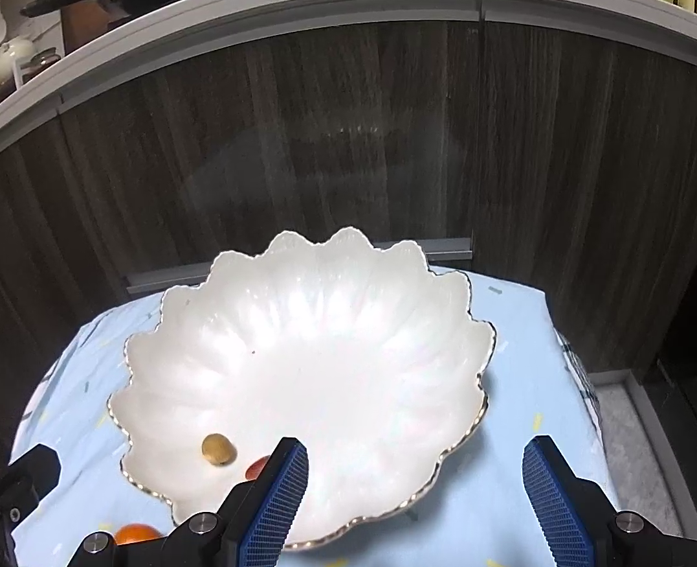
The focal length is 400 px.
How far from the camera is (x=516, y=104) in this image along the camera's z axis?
428mm

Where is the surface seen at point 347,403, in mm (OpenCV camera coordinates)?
(-2, 91, 298)

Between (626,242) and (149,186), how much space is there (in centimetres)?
73.1

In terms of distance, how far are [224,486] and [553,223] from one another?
527 millimetres

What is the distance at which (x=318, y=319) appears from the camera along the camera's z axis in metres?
0.369

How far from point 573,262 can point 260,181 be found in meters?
0.483

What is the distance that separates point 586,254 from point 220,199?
556mm

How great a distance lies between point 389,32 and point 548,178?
28.3 cm

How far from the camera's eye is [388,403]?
292 mm

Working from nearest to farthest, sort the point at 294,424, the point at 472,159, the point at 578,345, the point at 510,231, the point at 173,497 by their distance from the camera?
the point at 173,497
the point at 294,424
the point at 472,159
the point at 510,231
the point at 578,345

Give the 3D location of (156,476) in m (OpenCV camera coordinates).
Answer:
(-0.131, 0.118, 0.218)

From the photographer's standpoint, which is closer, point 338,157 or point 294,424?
point 294,424

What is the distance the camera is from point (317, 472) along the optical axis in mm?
253

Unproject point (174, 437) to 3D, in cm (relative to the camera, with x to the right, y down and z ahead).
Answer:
(-13.8, 11.1, 27.0)

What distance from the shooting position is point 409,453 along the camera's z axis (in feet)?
0.796

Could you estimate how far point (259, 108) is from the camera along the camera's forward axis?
460 millimetres

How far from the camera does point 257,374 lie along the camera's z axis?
0.335 m

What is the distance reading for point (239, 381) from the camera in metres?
0.332

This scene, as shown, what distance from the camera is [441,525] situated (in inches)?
8.30

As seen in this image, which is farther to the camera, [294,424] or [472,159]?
[472,159]

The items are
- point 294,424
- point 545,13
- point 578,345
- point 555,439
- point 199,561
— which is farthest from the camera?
point 578,345

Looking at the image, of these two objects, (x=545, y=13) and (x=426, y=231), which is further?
(x=426, y=231)

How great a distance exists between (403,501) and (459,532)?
0.072m
